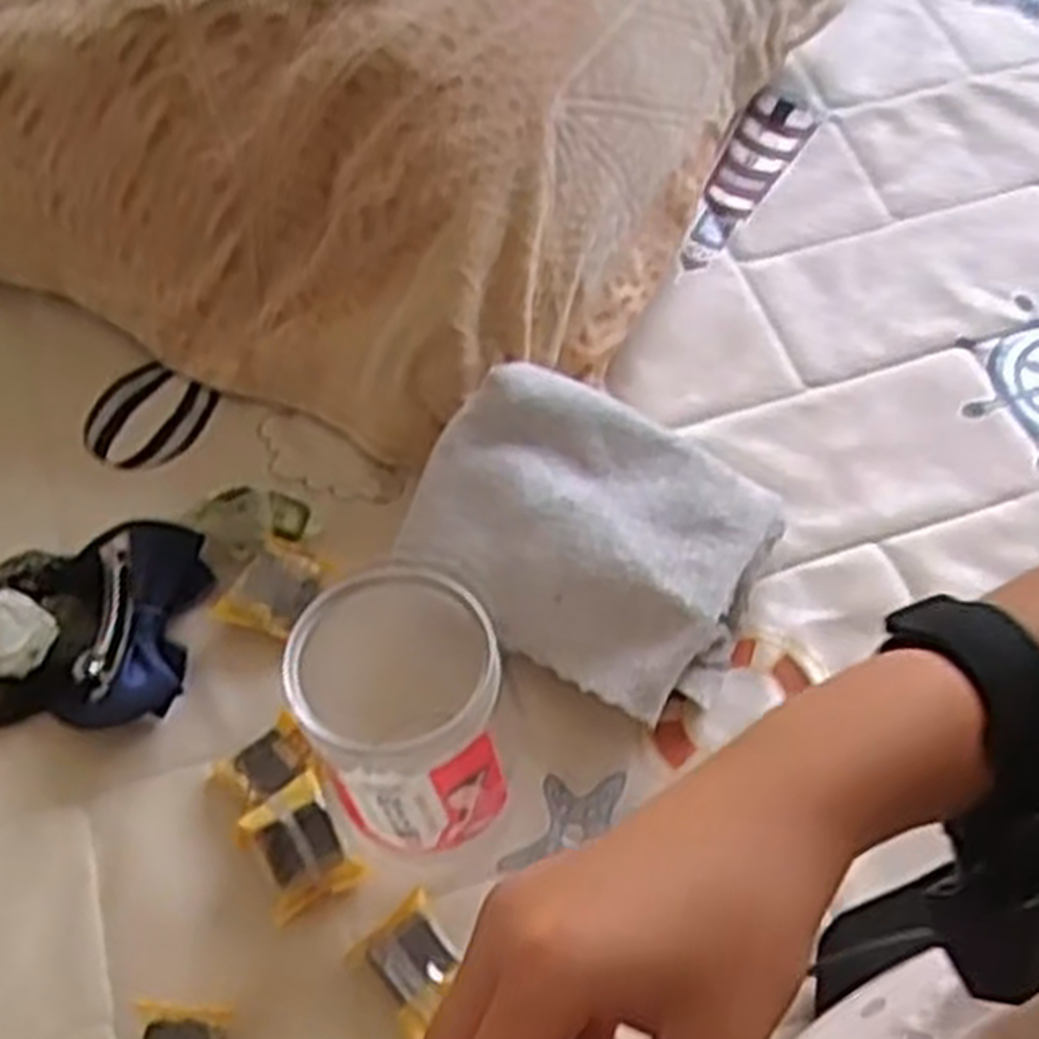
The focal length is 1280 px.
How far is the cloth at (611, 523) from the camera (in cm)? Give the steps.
Edge pixels: (422, 469), (733, 637)
Actual span ≈ 17.3 cm
Span in the image = √((733 − 422)² + (637 − 469)²) = 353 px
Depth = focal length × actual span / span in the image = 1280 × 17.3 / 353 = 62.7 cm
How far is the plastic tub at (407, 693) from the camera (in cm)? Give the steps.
Edge pixels: (394, 564), (394, 854)
Actual span ≈ 12.3 cm
Span in the image = 854 − 564 = 290 px
Depth = focal length × actual span / span in the image = 1280 × 12.3 / 290 = 54.3 cm
